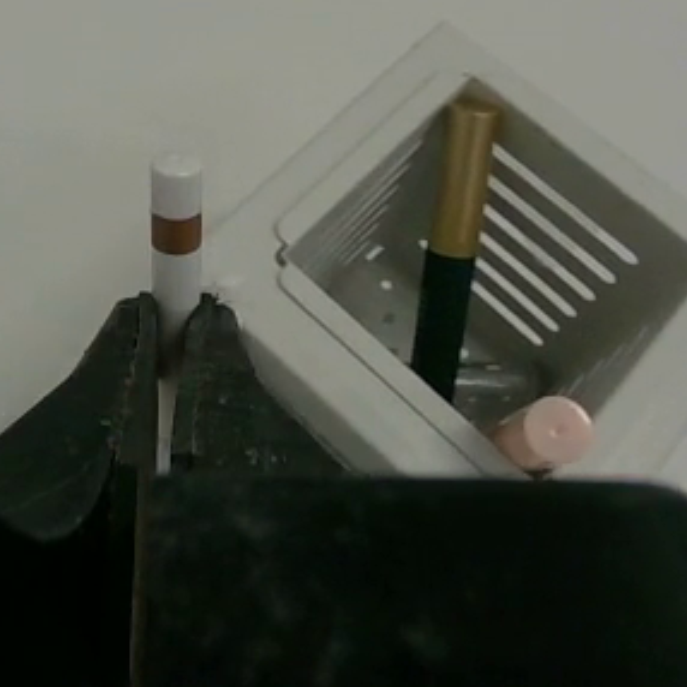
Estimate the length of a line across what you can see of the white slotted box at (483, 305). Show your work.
Physical size ≈ 10.5 cm
Edges: (289, 161), (673, 446)
Apparent size = √((673 - 289)² + (446 - 161)²) = 478 px
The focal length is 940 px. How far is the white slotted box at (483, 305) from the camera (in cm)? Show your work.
Depth = focal length · physical size / apparent size = 940 · 10.5 / 478 = 20.6 cm
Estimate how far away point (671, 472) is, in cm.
32.8
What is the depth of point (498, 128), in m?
0.24
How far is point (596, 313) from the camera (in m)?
0.26
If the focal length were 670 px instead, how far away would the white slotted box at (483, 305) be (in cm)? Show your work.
Depth = focal length · physical size / apparent size = 670 · 10.5 / 478 = 14.7 cm
